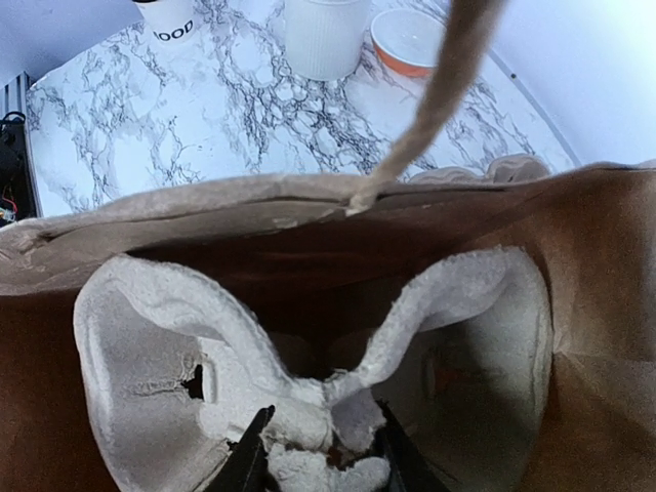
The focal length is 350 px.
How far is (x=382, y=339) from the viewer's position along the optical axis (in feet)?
0.21

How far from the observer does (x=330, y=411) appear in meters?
0.06

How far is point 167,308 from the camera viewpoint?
0.09 metres

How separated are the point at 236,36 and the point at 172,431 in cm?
51.7

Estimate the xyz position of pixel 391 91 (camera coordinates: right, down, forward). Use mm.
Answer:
(97, -204, 443)

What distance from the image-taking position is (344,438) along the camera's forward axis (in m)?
0.06

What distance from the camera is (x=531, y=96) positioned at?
482 millimetres

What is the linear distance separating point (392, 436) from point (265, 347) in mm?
39

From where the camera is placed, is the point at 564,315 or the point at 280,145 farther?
the point at 280,145

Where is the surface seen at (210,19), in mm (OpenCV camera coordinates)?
(-173, -353, 466)

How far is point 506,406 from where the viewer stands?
0.12 metres

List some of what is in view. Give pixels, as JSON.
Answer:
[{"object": "bag handle", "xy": [451, 72]}]

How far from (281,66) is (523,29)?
38.7 cm

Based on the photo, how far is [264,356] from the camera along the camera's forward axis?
6.2cm

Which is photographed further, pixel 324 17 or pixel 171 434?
pixel 324 17

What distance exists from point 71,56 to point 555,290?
0.74m

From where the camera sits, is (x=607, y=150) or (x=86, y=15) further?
(x=86, y=15)

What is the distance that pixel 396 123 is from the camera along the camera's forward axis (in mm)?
429
